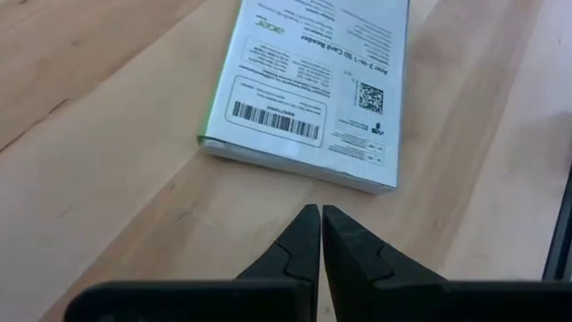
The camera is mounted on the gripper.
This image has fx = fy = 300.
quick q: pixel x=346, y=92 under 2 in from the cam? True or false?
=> False.
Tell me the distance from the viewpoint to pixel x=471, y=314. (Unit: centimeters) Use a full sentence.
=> Pixel x=471, y=314 sits 3.4 cm from the camera.
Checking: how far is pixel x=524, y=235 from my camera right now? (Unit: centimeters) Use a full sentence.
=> Measured from the camera, pixel x=524, y=235 is 17.8 cm away.
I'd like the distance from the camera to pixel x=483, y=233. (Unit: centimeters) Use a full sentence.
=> The depth of pixel x=483, y=233 is 16.8 cm.
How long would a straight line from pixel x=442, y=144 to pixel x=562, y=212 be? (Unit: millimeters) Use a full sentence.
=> The real-world distance between pixel x=442, y=144 and pixel x=562, y=212 is approximately 97 mm.
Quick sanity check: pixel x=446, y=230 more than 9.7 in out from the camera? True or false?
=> False.
